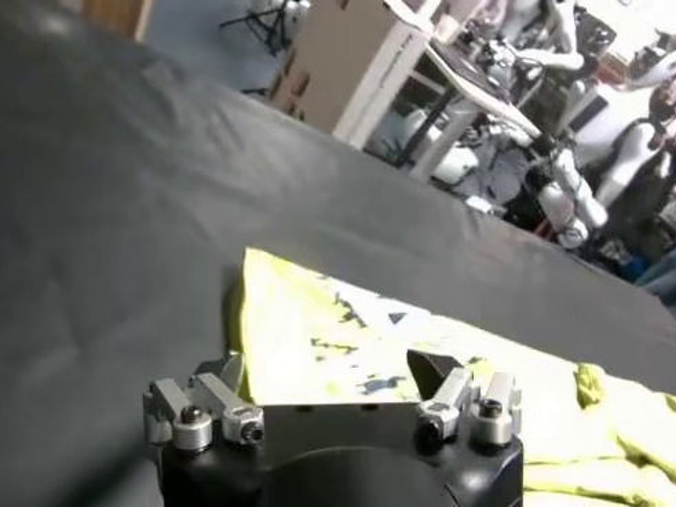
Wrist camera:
In camera coordinates, the spot at pixel [503, 54] has a depth of 2.57 m.
Of the spot at pixel [282, 274] and the spot at pixel [516, 86], the one farther from the camera is the spot at pixel [516, 86].
The camera sees the spot at pixel [442, 223] at a depth of 0.60 m.
The front-to-back separation from the spot at pixel [243, 331] back to the spot at pixel [620, 174] is 1.63 m.
The camera is separated from the spot at pixel [278, 292] by 0.32 m.
A string stretched from the spot at pixel [442, 223] to the spot at pixel [620, 174] would measure 1.69 m.
